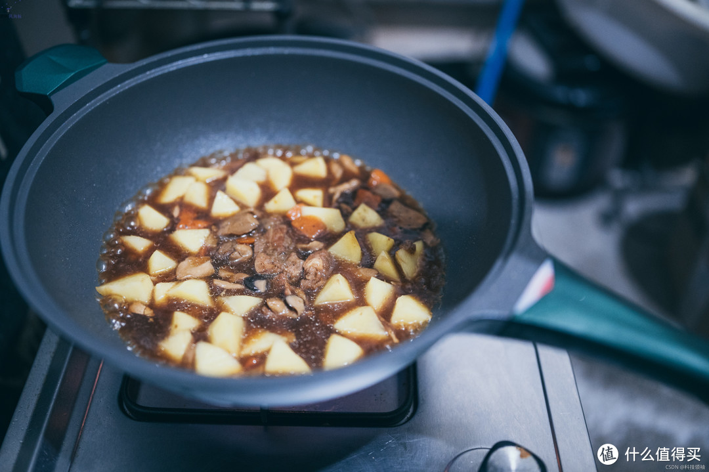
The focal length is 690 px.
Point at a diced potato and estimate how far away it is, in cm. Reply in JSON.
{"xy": [130, 287], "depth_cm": 42.1}
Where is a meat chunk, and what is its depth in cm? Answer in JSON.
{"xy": [273, 249], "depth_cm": 45.5}
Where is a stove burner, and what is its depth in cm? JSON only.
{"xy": [333, 411], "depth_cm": 40.4}
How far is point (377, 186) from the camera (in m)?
0.502
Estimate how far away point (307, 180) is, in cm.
50.9
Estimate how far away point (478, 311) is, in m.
0.338
